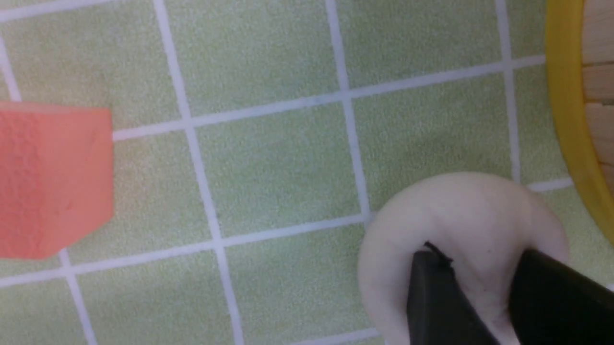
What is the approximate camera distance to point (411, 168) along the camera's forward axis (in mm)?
136

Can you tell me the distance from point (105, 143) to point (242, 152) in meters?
0.040

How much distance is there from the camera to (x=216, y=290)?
0.469 feet

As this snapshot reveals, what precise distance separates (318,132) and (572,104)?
0.234ft

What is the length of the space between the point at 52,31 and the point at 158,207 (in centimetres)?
6.0

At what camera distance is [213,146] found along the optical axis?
0.134 meters

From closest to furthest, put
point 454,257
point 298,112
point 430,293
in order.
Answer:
point 430,293
point 454,257
point 298,112

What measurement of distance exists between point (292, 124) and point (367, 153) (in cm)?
2.5

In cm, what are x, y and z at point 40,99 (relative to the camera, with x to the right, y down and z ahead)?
(-8.1, -2.3, 13.0)

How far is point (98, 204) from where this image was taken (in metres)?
0.126

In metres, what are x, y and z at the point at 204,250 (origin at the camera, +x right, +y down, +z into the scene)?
(-0.034, 0.024, 0.140)

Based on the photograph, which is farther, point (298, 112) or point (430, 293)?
point (298, 112)

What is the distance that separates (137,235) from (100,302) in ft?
0.088

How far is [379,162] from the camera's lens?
0.444ft

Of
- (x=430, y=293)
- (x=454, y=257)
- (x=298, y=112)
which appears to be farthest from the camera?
(x=298, y=112)

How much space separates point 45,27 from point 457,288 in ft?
0.435

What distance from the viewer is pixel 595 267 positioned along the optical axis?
142mm

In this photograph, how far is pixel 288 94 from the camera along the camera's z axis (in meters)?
0.131

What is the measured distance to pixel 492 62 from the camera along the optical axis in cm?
13.0

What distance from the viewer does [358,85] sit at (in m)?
0.131

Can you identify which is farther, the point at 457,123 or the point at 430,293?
the point at 457,123

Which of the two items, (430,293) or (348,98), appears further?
(348,98)

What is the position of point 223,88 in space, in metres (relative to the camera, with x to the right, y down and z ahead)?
(-0.026, -0.027, 0.131)
